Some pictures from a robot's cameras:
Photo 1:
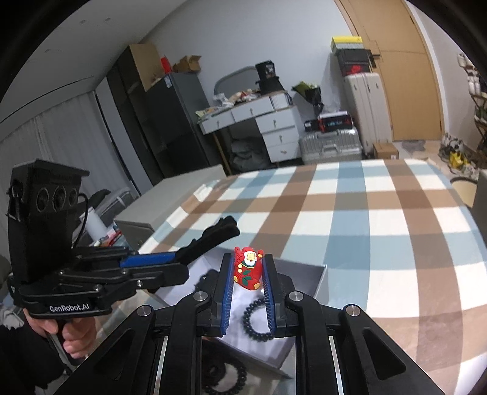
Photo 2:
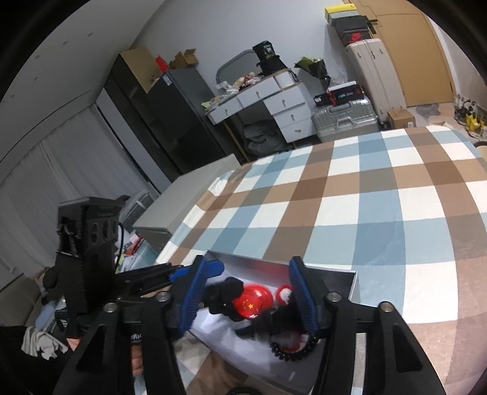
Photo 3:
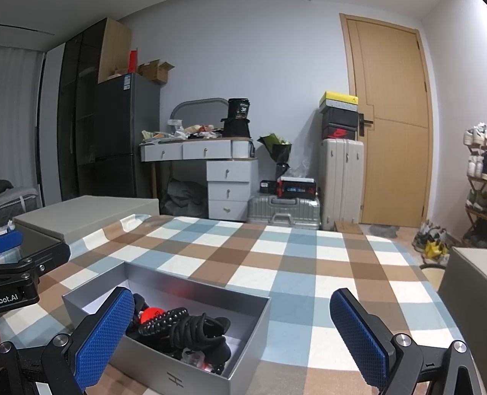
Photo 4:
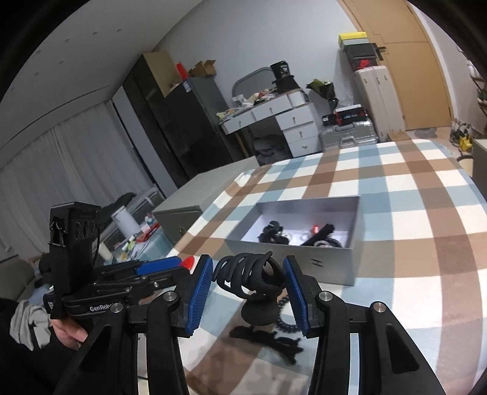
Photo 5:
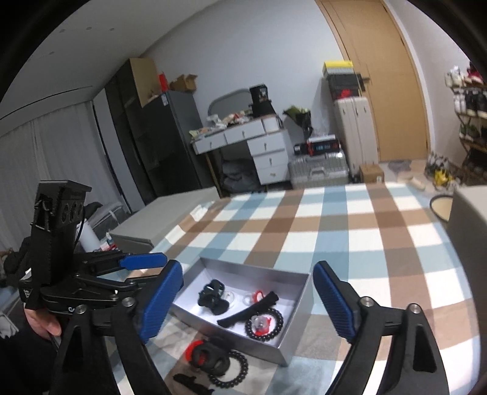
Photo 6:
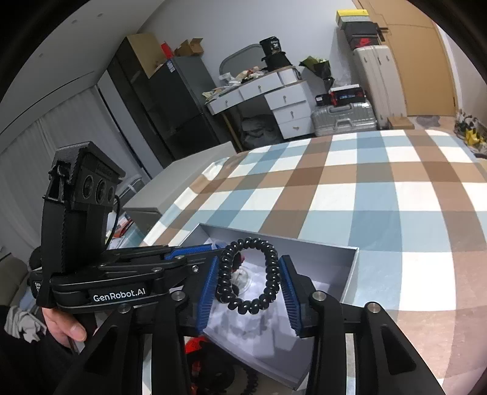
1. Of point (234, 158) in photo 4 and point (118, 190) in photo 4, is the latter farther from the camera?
Yes
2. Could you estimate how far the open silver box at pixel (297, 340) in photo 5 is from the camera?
Looking through the camera, the open silver box at pixel (297, 340) in photo 5 is about 16.6cm away.
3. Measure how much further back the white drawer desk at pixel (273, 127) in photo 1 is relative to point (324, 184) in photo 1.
The front-to-back separation from point (324, 184) in photo 1 back to the white drawer desk at pixel (273, 127) in photo 1 is 114.0cm.
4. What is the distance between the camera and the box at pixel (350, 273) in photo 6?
The box at pixel (350, 273) in photo 6 lies at roughly 9.7cm from the camera.
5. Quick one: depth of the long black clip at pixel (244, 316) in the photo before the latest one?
The long black clip at pixel (244, 316) in the photo before the latest one is at a depth of 22.1cm.
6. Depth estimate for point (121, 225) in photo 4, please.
Along the camera's viewing axis, point (121, 225) in photo 4 is 105.4cm out.
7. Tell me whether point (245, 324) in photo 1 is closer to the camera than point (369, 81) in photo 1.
Yes
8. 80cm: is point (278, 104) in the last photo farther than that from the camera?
Yes
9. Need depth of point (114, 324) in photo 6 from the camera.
From the lens, point (114, 324) in photo 6 is about 5.0cm away.
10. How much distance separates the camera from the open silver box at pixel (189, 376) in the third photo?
The range from the camera to the open silver box at pixel (189, 376) in the third photo is 11.1cm.
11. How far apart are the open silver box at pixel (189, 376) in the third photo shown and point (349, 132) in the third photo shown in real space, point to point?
Point (349, 132) in the third photo shown lies at a distance from the open silver box at pixel (189, 376) in the third photo shown of about 177.9cm.
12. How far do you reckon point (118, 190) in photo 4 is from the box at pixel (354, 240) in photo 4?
The distance from point (118, 190) in photo 4 to the box at pixel (354, 240) in photo 4 is 347.4cm.
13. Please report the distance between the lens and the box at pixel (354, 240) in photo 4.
The box at pixel (354, 240) in photo 4 lies at roughly 16.7cm from the camera.
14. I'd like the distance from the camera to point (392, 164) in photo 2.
The scene depth at point (392, 164) in photo 2 is 24.7cm.
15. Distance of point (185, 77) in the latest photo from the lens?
Looking through the camera, point (185, 77) in the latest photo is about 149.5cm away.
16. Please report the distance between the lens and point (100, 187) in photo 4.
The camera is separated from point (100, 187) in photo 4 by 241.4cm.
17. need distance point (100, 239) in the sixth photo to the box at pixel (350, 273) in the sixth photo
A straight line from point (100, 239) in the sixth photo to the box at pixel (350, 273) in the sixth photo would be 18.5cm long.
